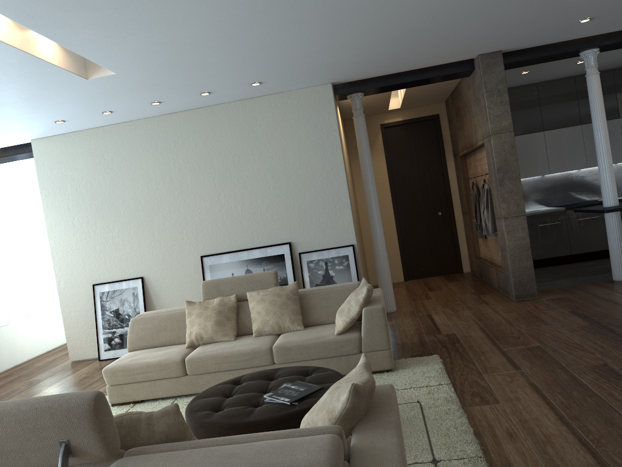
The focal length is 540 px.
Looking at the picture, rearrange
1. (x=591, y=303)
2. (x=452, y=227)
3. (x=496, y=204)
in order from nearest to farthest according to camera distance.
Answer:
(x=591, y=303)
(x=496, y=204)
(x=452, y=227)

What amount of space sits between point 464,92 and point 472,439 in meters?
5.65

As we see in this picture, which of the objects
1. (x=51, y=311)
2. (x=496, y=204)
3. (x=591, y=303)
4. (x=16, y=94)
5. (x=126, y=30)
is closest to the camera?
(x=126, y=30)

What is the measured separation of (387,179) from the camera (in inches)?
374

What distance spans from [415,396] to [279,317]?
1.58 metres

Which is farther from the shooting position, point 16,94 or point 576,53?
point 576,53

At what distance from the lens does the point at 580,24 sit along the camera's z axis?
5.81m

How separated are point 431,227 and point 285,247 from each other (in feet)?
12.2

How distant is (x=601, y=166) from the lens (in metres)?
6.75

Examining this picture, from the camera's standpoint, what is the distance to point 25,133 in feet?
22.0

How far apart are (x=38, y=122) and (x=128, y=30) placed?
2.91 meters

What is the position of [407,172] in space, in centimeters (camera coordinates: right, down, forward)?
(171, -107, 954)

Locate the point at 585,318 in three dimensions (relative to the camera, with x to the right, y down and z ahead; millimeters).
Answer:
(2699, 832, 5289)

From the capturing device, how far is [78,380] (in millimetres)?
6122

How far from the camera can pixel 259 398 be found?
3364 millimetres

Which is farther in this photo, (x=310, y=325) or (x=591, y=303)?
(x=591, y=303)

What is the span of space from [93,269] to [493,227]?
17.4 ft

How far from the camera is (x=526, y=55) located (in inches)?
261

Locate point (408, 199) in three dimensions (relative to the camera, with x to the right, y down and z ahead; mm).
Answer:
(1730, -598, 9560)

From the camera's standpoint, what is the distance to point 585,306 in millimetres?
5743

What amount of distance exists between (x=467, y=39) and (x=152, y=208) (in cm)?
429

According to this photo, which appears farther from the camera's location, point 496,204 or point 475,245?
point 475,245

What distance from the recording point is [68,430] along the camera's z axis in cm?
185
